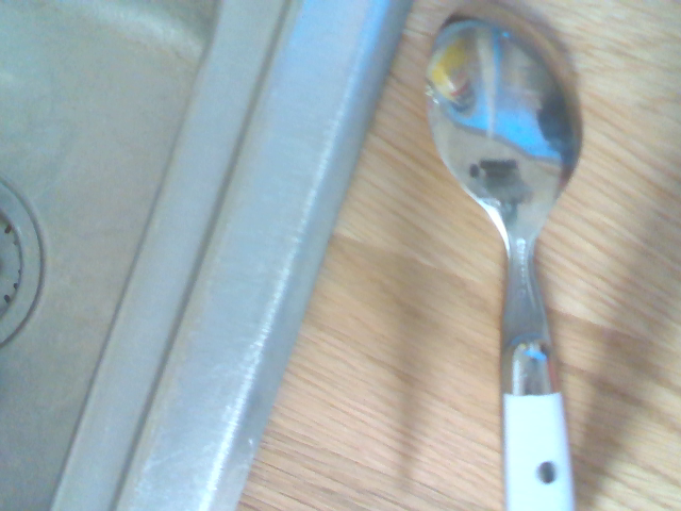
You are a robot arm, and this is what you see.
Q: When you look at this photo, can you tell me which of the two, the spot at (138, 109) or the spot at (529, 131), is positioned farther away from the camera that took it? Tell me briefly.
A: The spot at (138, 109) is more distant.
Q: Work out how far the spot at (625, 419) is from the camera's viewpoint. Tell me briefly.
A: I'd estimate 15.7 centimeters.
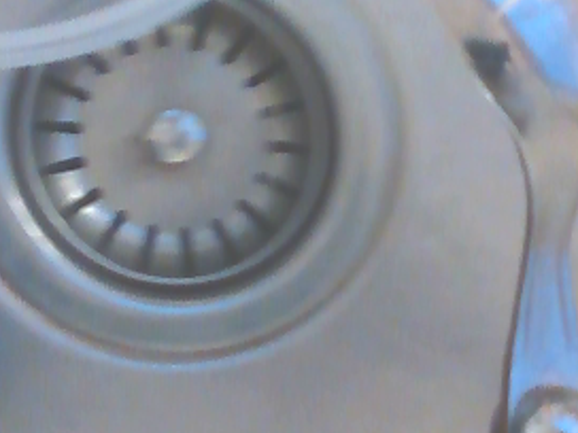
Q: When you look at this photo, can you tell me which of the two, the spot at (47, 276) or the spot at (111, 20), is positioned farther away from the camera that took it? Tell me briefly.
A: The spot at (47, 276) is more distant.
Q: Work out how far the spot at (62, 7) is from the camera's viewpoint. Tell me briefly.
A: I'd estimate 31.5 centimeters.
